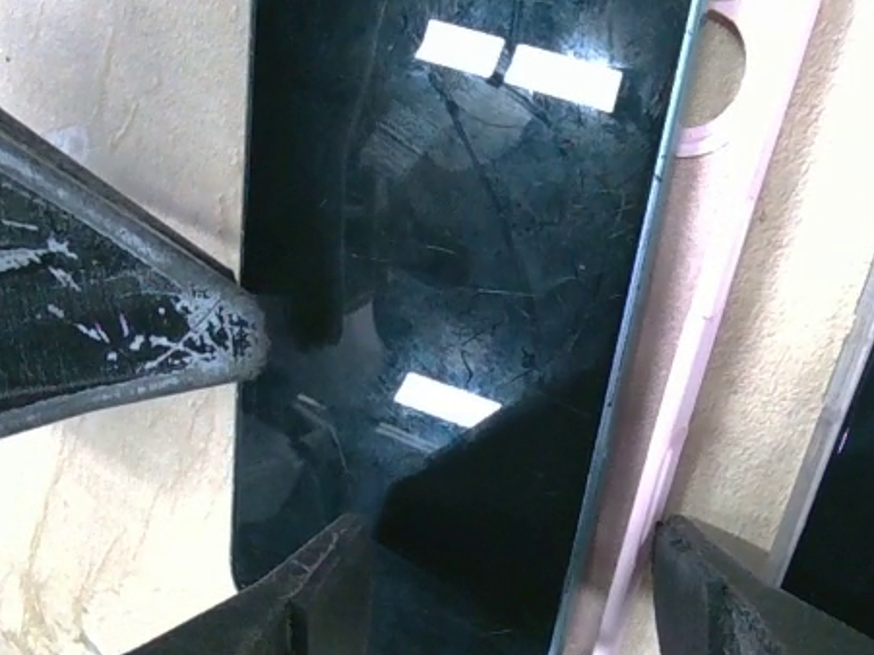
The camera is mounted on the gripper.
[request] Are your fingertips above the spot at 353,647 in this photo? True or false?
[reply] True.
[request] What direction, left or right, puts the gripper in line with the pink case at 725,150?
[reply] Compared with the jaws, the pink case at 725,150 is off to the right.
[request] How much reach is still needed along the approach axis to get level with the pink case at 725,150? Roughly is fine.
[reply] The pink case at 725,150 lies ahead of the gripper tips, along the gripper axis, by 3 cm.
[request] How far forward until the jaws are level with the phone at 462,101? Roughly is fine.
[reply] The approach-axis offset between the TCP and the phone at 462,101 is 5 cm.
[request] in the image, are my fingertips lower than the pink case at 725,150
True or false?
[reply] True.
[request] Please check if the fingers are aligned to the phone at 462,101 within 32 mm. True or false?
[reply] False
